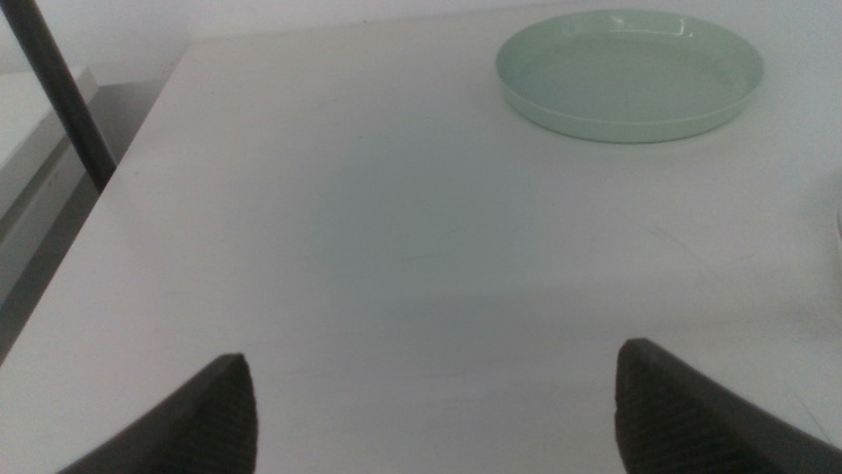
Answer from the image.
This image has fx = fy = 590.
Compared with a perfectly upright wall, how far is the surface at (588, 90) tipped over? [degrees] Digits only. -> 90
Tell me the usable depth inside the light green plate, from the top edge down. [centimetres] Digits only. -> 1.5
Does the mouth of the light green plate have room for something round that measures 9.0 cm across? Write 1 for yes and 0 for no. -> 1
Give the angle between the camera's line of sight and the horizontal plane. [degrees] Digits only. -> 39
